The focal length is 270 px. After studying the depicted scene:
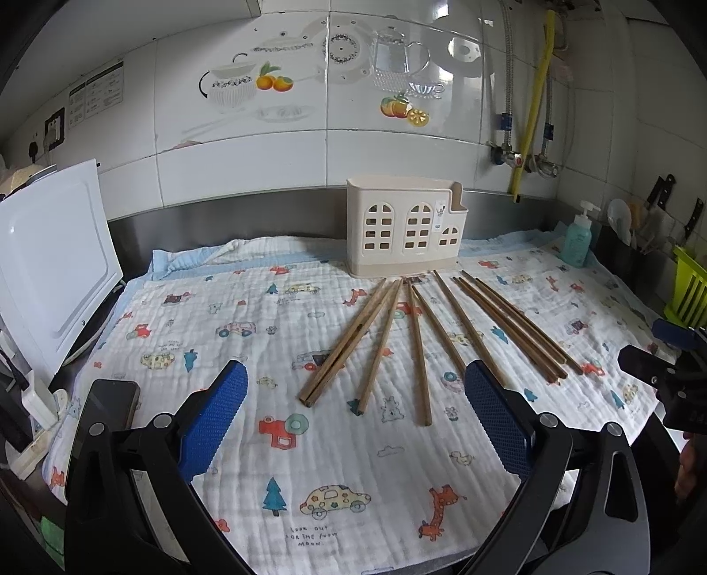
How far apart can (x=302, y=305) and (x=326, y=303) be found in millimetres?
33

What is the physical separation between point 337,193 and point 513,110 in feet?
1.527

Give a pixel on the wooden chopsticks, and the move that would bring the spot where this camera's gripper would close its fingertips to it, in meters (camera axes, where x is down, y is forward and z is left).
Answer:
[417,349], offset (0.034, 0.158, -0.067)

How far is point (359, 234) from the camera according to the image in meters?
0.384

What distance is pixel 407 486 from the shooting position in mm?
163

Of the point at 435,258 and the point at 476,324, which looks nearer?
the point at 476,324

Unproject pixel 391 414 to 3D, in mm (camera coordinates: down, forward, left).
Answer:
(114, 223, -31)

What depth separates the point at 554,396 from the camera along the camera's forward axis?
22.0 centimetres

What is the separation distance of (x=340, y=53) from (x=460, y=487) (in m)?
0.609

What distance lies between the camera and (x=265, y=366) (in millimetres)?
263

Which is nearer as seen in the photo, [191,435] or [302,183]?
[191,435]

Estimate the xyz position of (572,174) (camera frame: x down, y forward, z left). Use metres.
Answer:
(-0.309, 0.530, -0.600)

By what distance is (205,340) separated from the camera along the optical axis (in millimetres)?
287

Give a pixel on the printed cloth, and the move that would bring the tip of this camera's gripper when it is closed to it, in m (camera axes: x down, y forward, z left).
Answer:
(247, 335), offset (0.024, 0.170, 0.129)

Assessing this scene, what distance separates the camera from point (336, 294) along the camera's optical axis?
14.90 inches

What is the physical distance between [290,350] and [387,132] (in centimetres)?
41.7

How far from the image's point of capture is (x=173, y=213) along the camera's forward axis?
413 mm

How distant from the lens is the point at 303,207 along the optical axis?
470mm

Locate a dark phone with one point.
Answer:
(103, 413)

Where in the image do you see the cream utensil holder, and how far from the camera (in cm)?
[404,232], 39.1 cm

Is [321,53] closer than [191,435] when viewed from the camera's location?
No
